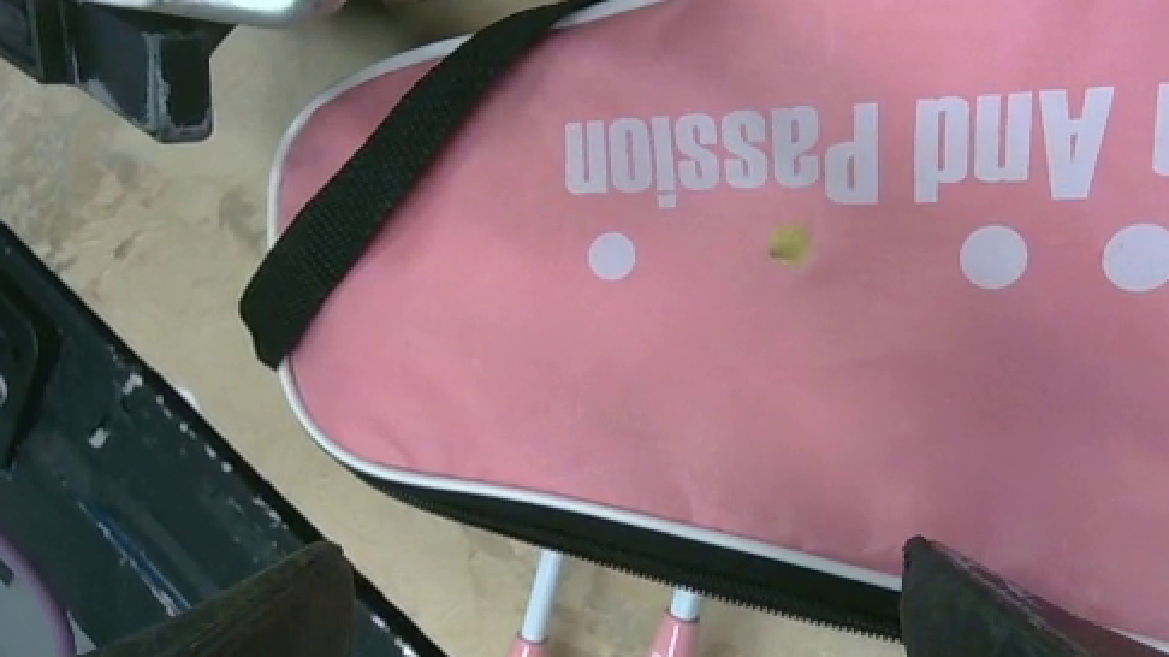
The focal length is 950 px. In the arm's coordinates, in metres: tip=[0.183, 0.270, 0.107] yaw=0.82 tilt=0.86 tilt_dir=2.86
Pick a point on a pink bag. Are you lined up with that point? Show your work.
Pink bag: pixel (850, 246)
Spot straight below the gripper: (754, 498)
Gap right in the image ~ 0.019 m
Gap up in the image ~ 0.051 m
Image right, in the arm's axes = (cos(yaw), sin(yaw)) = (cos(0.82), sin(0.82)) = (0.682, 0.731)
Image up, in the arm's axes = (-sin(yaw), cos(yaw)) = (-0.731, 0.682)
Move = gap right * image right + gap up * image up = 0.019 * (0.682, 0.731) + 0.051 * (-0.731, 0.682) = (-0.024, 0.049) m
Target = tip + move = (0.183, 0.270) + (-0.024, 0.049) = (0.159, 0.319) m
Length of the move = sqrt((-0.024)**2 + 0.049**2) = 0.055 m
Lined up (within 0.02 m)? 0.055 >= 0.02, so no
